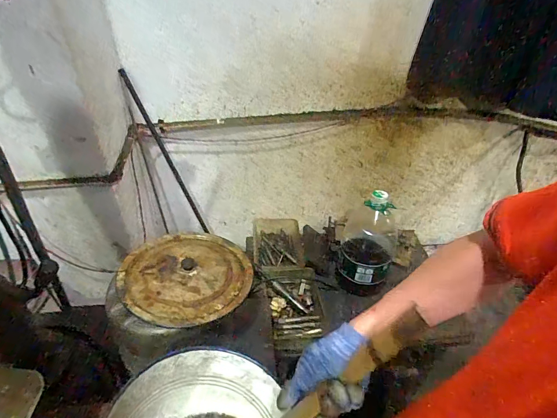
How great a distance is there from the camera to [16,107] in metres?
0.790

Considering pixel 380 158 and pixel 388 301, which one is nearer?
pixel 388 301

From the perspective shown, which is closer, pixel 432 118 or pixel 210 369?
pixel 210 369

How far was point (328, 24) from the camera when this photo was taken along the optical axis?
37.38 inches

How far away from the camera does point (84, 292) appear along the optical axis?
122.6 cm

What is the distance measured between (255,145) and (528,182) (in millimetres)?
1228

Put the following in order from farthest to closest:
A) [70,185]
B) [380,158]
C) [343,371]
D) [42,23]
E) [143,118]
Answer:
1. [380,158]
2. [143,118]
3. [70,185]
4. [42,23]
5. [343,371]

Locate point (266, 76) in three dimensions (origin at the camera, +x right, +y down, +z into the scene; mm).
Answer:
(-39, -411, 1037)

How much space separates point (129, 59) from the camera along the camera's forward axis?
3.135ft

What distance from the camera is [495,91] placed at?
115.3 centimetres

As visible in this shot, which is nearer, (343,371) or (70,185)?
(343,371)

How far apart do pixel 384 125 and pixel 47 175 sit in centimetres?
110.1

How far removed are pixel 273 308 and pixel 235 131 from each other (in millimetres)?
595

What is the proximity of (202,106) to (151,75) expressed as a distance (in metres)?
0.174

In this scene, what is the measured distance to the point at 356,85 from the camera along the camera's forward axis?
1.107 m

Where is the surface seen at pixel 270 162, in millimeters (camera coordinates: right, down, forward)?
(-30, -177, 1274)

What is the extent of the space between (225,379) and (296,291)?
0.609 meters

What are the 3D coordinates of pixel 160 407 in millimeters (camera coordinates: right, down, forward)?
(-176, 296, 501)

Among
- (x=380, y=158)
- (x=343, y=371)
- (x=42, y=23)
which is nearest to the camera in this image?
(x=343, y=371)

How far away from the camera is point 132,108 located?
1026 mm

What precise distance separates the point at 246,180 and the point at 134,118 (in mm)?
458

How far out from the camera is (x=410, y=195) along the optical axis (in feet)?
4.807

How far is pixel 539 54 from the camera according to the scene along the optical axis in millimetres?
1035
